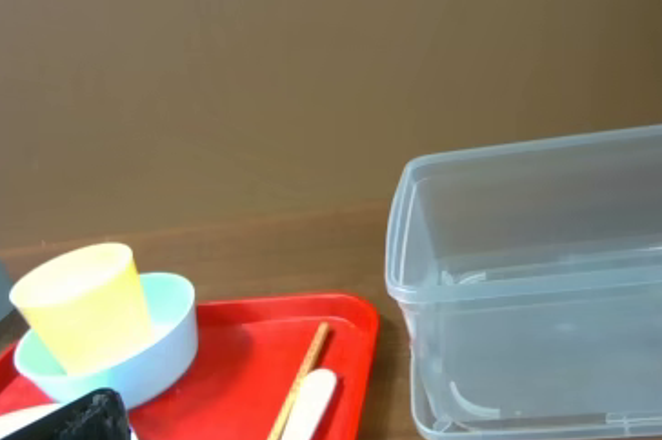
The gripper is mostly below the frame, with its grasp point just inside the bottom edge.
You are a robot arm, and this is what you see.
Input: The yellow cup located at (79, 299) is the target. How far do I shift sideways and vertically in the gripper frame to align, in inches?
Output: Left 8.1 inches and down 5.2 inches.
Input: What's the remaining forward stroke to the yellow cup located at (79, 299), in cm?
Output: 23.1 centimetres.
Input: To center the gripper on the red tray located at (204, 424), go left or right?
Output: Left.
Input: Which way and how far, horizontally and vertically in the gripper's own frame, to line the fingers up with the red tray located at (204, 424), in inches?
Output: Left 5.1 inches and down 8.0 inches.
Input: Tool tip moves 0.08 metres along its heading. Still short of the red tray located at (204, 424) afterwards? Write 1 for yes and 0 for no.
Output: 1
